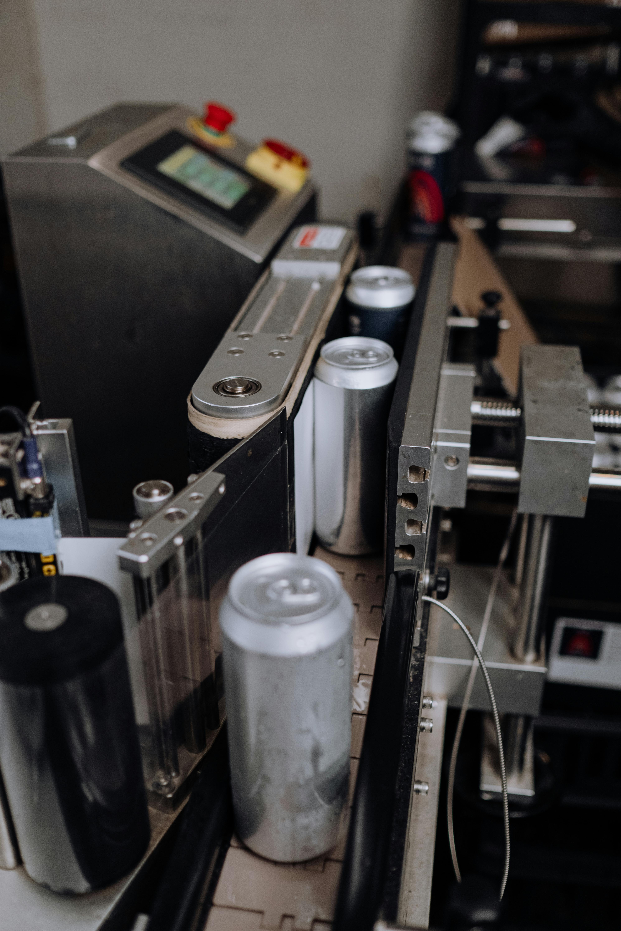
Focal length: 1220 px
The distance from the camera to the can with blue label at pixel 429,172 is 49 in.
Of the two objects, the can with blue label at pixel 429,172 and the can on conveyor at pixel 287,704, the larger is the can on conveyor.
